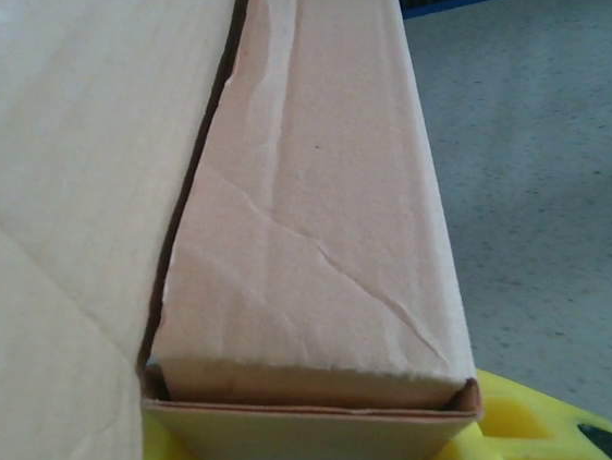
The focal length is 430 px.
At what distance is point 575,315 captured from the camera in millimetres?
224

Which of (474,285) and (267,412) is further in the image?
(474,285)

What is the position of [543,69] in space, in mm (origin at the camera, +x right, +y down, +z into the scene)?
(220, -148, 387)

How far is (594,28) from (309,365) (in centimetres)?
49.2

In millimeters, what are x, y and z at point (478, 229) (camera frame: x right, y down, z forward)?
(117, 0, 288)

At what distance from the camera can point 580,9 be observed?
1.424 feet

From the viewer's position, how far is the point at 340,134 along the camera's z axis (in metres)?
0.076

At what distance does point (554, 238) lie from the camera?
26.0 centimetres

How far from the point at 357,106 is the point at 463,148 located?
0.989ft

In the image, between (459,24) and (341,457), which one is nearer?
(341,457)

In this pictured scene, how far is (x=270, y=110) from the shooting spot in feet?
0.259

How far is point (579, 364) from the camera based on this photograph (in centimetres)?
20.7

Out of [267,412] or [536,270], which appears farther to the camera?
[536,270]

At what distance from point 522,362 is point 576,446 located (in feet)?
0.594

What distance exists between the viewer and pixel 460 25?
0.517m

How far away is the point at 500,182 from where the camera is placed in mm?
311

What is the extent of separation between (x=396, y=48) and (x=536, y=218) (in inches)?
8.93
